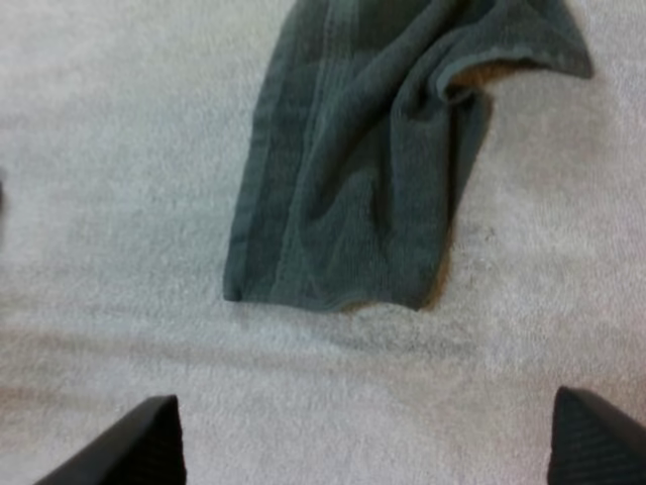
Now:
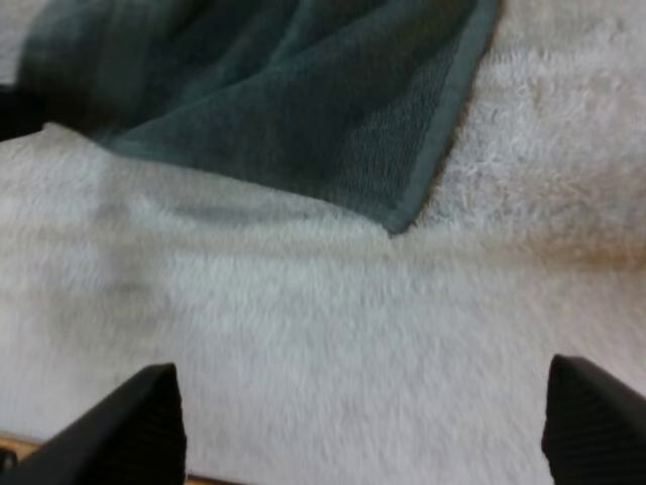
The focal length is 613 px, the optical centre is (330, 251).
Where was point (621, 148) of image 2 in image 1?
[490, 306]
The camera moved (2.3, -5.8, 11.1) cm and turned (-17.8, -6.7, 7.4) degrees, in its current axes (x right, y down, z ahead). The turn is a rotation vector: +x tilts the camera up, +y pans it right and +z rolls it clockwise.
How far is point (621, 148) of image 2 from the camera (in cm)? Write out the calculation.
In image 1: (490, 306)
Lens distortion: small
Without the rotation = (490, 306) rotated by (17.8, 6.7, -7.4) degrees = (569, 84)
Disparity in y = 84 - 148 = -64 px
Pixels from centre = 84 - 251 = -167 px
Depth = (focal length * move down - pixels from centre * move ahead) / disparity = (613 * (-5.8) - (-167) * 11.1) / (-64) = (-3555.4 - (-1853.7)) / (-64) = -1701.7 / (-64) = 26.6 cm
